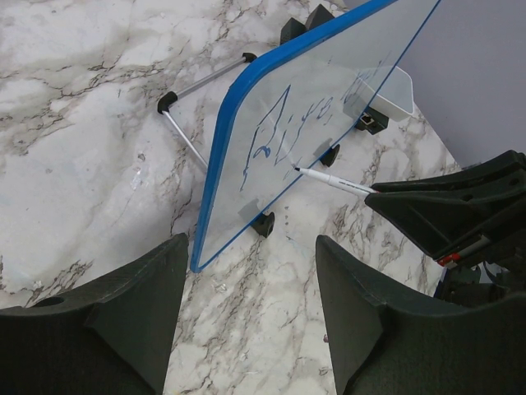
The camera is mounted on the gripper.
### The white marker near <342, 184> gets reached by a sideways scan starting at the image centre if the scan goes which way, left or right?
a: left b: right
b: right

### To open up the sideways distance to the white marker near <342, 184>, should the arm shift left or right as seen by the wrist camera?
a: right b: left
b: left

